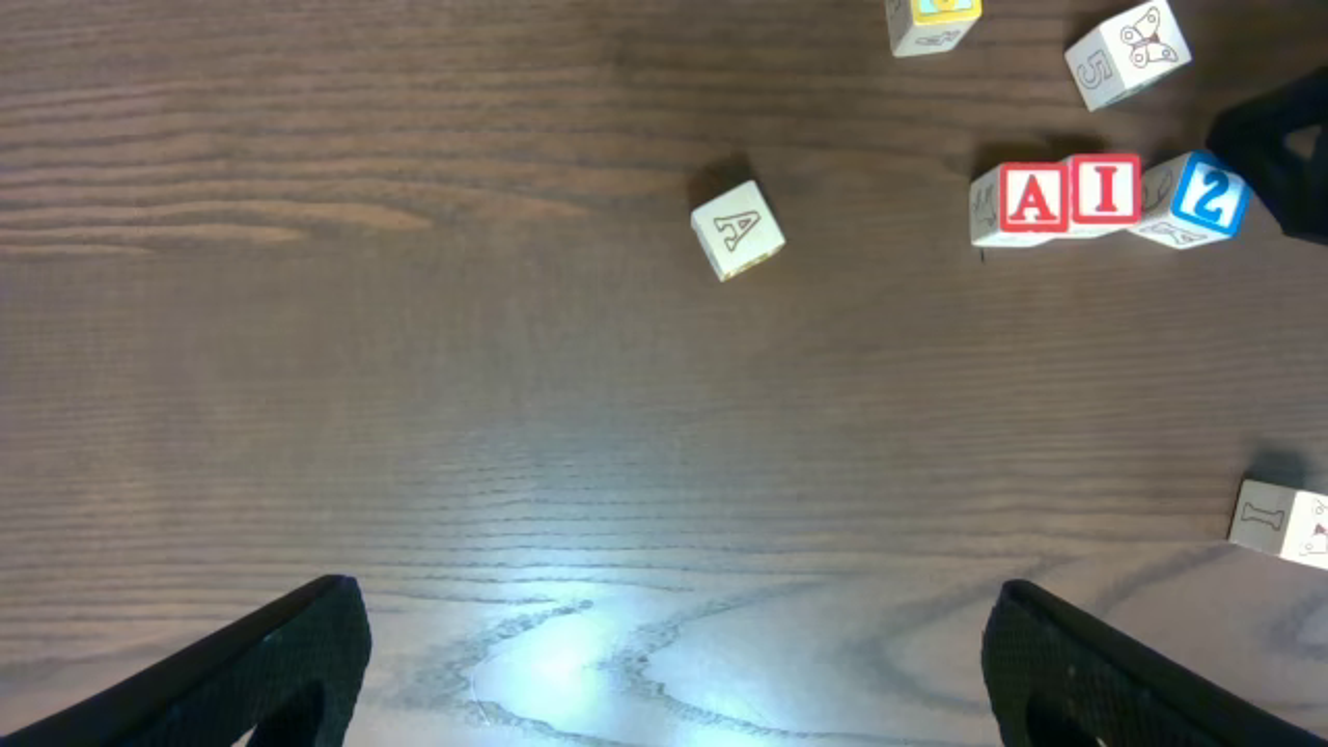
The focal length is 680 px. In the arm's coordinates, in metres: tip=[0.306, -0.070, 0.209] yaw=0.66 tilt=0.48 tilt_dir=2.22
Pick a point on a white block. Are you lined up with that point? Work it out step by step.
White block: at (1279, 521)
Spot straight below the gripper: (663, 456)
Offset right in the image: about 0.264 m
Offset up in the image: about -0.023 m
Image right, in the arm's axes = (cos(yaw), sin(yaw)) = (cos(0.66), sin(0.66)) = (0.790, 0.613)
Image up, in the arm's axes = (-sin(yaw), cos(yaw)) = (-0.613, 0.790)
Move = offset right * image right + offset up * image up = 0.264 * (0.790, 0.613) + (-0.023) * (-0.613, 0.790) = (0.223, 0.144) m
Goal = tip + move = (0.306, -0.070) + (0.223, 0.144) = (0.529, 0.074) m
Distance to move = sqrt(0.223^2 + 0.144^2) = 0.265 m
Lined up (within 0.02 m)? 0.265 >= 0.02, so no
